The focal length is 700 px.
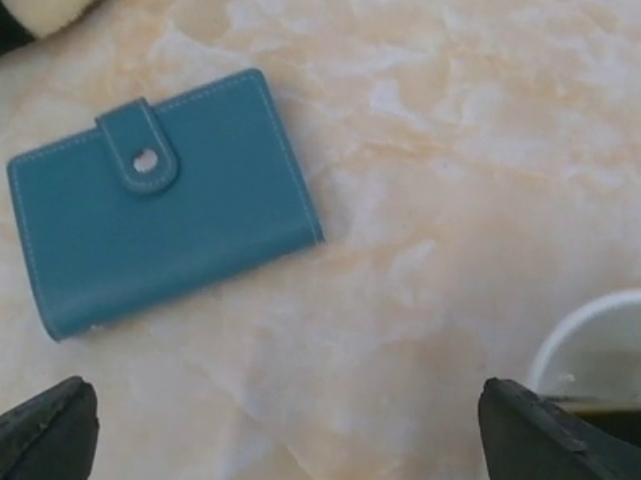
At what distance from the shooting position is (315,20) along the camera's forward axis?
0.297 m

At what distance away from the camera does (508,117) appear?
0.275m

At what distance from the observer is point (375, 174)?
10.74 inches

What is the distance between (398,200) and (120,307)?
109mm

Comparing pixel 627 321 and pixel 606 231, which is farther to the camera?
pixel 606 231

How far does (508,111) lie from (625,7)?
65mm

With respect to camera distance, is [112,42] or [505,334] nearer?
[505,334]

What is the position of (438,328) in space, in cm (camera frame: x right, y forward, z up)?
(4.2, 25.2, -3.2)

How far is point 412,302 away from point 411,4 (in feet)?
0.411

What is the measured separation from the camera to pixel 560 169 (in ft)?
0.875

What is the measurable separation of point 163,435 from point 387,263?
103mm

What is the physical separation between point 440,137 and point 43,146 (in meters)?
0.152

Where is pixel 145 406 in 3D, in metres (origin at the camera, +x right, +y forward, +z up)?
(-0.064, 0.252, -0.061)

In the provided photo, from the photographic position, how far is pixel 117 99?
11.54 inches

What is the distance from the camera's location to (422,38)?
289 millimetres

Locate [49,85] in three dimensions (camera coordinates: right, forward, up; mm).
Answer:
(-114, 298, 65)

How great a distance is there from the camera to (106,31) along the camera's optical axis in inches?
11.97

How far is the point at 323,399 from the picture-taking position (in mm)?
247

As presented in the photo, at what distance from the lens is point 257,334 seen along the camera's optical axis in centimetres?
25.7

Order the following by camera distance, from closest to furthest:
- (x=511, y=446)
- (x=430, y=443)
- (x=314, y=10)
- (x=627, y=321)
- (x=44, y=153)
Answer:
(x=511, y=446), (x=627, y=321), (x=430, y=443), (x=44, y=153), (x=314, y=10)

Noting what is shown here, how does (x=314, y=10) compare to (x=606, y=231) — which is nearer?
(x=606, y=231)

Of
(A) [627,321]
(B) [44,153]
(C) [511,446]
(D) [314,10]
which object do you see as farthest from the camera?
(D) [314,10]

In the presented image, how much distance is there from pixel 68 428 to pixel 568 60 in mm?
235
